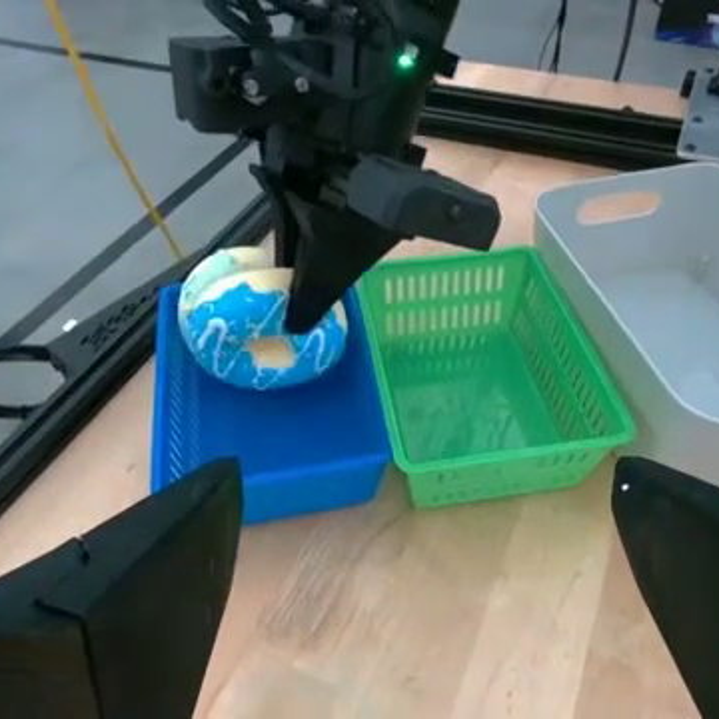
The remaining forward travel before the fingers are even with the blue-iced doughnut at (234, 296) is 9 inches.
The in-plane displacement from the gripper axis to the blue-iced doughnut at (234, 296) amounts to 3 inches to the left and 1 inch down.
